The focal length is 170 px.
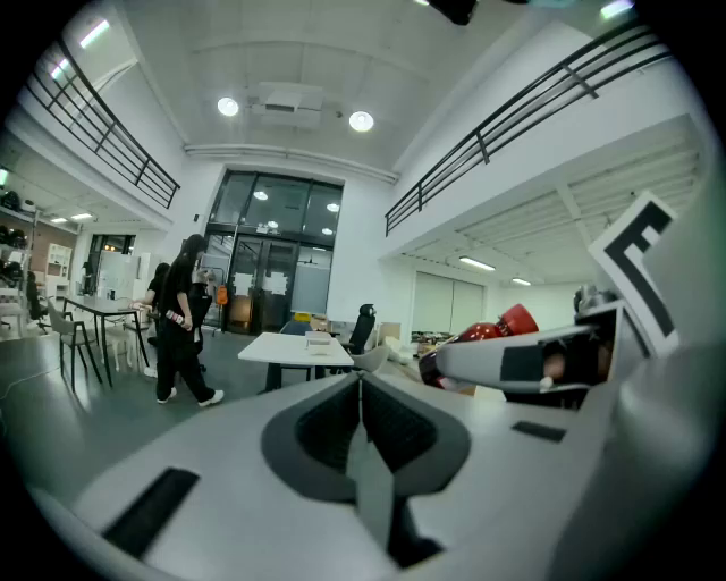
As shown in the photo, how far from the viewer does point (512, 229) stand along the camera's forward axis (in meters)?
2.294

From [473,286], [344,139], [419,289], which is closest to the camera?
[344,139]

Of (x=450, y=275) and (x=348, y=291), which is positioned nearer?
(x=348, y=291)

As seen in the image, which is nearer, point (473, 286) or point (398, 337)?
point (398, 337)

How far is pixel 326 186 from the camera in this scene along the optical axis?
14.480 feet

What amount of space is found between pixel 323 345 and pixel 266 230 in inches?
149.73

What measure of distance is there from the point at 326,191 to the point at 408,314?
165.68 inches

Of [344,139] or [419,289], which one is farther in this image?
[419,289]

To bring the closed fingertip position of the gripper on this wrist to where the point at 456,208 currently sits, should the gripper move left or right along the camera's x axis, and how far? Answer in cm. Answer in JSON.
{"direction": "right", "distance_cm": 126.5}

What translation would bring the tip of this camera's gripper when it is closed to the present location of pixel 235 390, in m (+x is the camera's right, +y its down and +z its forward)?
(-1.462, 1.100, 1.425)

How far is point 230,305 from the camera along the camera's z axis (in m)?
3.530

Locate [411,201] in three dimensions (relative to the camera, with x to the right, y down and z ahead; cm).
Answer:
(106.6, -194.4, 339.9)

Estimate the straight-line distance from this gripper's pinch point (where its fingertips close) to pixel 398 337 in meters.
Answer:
4.612

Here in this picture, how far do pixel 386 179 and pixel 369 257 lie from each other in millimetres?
2312

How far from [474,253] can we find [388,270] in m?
2.192

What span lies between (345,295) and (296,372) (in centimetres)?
221.8

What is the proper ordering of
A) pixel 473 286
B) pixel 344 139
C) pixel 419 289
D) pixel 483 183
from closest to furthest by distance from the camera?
1. pixel 483 183
2. pixel 344 139
3. pixel 419 289
4. pixel 473 286

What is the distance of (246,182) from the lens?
3730 millimetres

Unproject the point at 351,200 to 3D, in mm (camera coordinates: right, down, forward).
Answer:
(-299, -2465, 4333)

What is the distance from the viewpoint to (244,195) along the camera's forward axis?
3717 mm

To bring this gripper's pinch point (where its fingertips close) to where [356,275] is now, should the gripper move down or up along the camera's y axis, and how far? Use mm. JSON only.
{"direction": "up", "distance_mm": 446}

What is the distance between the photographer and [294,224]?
4109mm

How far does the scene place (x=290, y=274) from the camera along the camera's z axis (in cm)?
399.4

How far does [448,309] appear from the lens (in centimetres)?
520.7

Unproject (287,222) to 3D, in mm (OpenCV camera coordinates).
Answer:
(-1928, -1757, 4061)

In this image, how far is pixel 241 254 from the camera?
3.649 metres

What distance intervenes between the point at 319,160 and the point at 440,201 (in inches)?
132.06
